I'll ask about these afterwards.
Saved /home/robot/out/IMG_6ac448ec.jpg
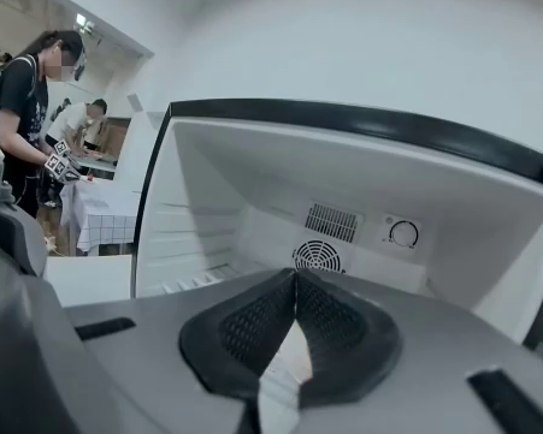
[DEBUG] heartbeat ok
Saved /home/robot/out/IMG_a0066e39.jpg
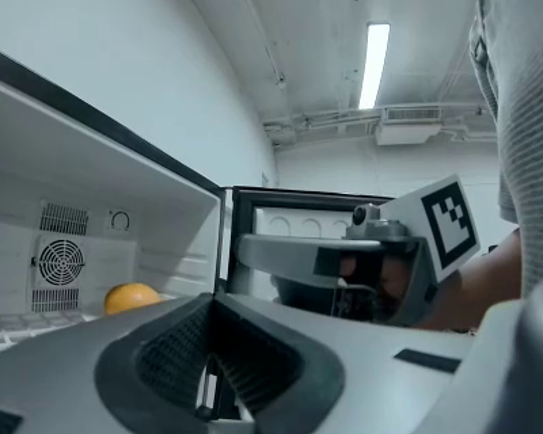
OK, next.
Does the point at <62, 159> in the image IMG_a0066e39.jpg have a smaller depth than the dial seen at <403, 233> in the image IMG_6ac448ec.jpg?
Yes.
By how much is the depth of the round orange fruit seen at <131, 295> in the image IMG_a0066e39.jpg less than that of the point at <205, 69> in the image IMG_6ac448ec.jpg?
86.1 centimetres.
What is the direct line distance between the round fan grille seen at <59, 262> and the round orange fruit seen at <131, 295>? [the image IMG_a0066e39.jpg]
14.8 centimetres.
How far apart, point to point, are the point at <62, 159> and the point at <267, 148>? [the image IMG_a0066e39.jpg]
299.2 centimetres.
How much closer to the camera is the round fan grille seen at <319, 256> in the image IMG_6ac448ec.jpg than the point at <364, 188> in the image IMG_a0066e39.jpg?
301.3 centimetres.
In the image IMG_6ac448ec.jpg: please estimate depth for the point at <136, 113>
160.4 centimetres.
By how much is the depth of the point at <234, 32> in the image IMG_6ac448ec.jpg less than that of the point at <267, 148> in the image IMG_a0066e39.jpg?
199.0 centimetres.
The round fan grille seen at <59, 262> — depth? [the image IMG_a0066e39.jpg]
22.2 centimetres.
